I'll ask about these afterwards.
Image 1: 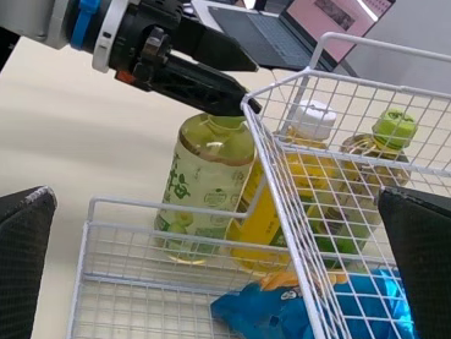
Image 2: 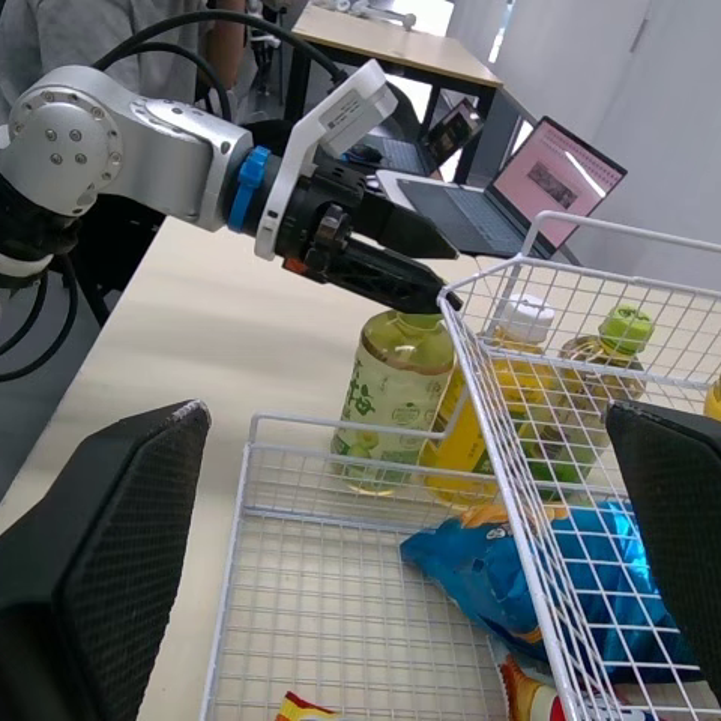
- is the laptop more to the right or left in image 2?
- Right.
